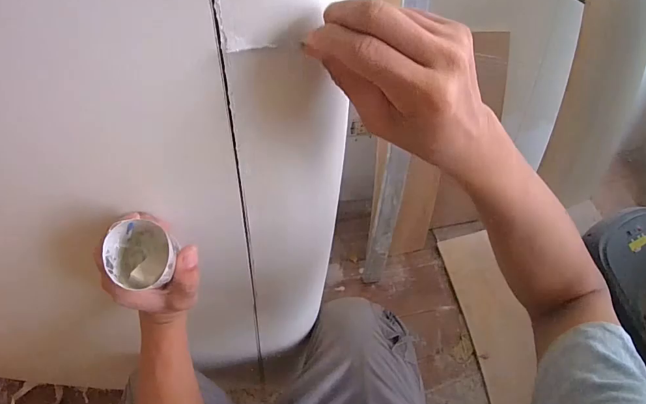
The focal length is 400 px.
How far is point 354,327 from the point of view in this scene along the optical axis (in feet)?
2.24

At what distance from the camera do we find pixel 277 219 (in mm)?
414

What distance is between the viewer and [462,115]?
23.9 centimetres

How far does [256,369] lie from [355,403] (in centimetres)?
24.8

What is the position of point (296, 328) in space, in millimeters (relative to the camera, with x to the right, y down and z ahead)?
(-38, 221, 685)

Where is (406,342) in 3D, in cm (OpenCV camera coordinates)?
(16.2, 25.0, 68.9)

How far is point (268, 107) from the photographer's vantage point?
0.30 metres

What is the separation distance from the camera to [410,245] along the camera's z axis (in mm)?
1231

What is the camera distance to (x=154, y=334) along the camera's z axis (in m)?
0.40

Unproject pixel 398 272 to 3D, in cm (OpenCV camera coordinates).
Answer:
(23.5, 21.0, 119.2)

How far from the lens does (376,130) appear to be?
10.77 inches

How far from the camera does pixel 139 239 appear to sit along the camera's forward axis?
353mm

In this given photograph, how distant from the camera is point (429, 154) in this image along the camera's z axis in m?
0.27
